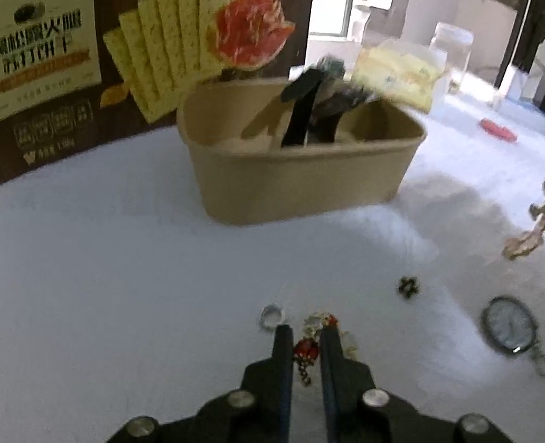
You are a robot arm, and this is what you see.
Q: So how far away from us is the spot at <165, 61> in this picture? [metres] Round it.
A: Looks like 0.26 metres.
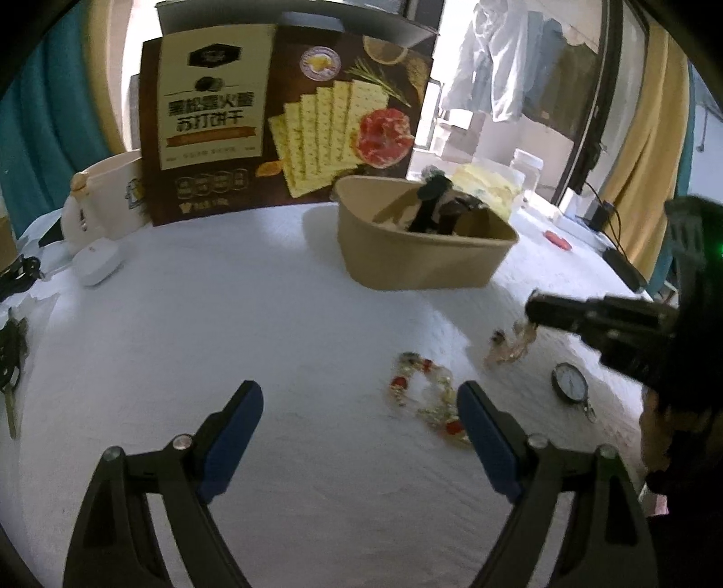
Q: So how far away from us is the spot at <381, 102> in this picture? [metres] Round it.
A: Looks like 0.25 metres.
